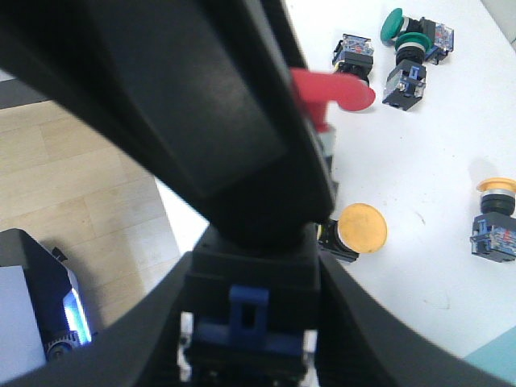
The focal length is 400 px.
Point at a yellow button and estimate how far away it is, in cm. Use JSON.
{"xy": [363, 226], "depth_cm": 29.4}
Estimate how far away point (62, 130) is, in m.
1.06
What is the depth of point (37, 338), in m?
0.74
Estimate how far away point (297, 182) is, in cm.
9.1
